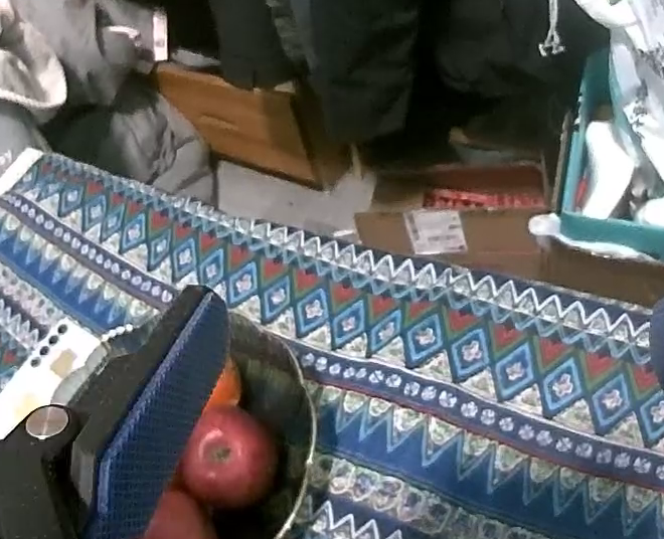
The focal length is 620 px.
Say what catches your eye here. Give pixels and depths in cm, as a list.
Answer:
- bowl [292, 420]: 43.2 cm

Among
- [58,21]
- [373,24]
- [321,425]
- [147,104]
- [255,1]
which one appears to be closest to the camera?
[321,425]

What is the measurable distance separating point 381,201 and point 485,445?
59.2 cm

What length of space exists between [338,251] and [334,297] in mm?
41

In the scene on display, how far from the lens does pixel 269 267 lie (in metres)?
0.54

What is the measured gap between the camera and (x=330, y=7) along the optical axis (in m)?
0.58

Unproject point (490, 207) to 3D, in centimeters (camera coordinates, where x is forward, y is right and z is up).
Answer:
(80.1, 20.9, 8.0)

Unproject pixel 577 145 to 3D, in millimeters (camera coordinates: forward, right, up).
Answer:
(561, 238, 117)

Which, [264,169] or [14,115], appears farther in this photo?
[264,169]

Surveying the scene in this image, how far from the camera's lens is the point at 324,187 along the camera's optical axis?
109.1cm

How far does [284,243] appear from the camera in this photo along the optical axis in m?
0.55

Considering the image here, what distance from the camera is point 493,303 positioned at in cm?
45.3

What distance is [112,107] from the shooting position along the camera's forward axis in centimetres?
101.6

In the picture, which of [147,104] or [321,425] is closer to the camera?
[321,425]

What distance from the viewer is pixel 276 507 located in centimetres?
40.5

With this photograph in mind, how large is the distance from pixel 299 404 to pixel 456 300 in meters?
0.14

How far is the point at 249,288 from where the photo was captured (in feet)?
1.78

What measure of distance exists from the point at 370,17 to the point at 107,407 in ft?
1.87
